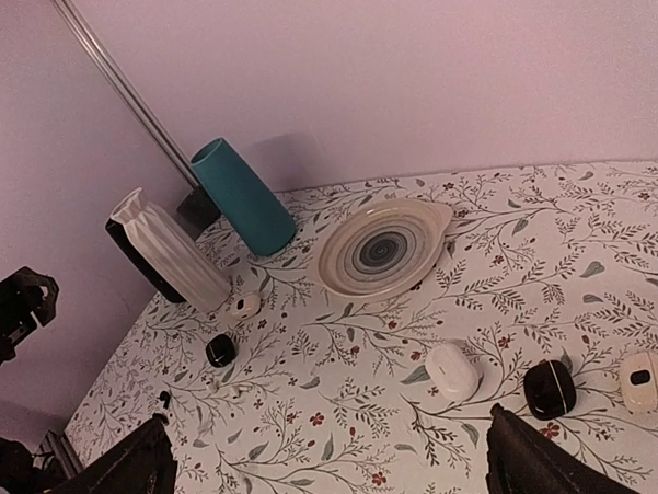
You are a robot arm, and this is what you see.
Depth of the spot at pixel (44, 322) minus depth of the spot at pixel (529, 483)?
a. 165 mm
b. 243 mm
b
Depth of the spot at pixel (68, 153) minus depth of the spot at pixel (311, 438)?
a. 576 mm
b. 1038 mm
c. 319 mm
c
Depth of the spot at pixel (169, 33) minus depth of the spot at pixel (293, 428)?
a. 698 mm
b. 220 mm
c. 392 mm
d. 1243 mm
b
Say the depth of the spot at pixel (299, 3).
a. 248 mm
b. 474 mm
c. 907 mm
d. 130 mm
b
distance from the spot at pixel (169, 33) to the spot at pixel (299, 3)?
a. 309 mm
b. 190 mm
a
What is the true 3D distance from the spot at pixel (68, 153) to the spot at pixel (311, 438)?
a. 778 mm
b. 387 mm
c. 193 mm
a
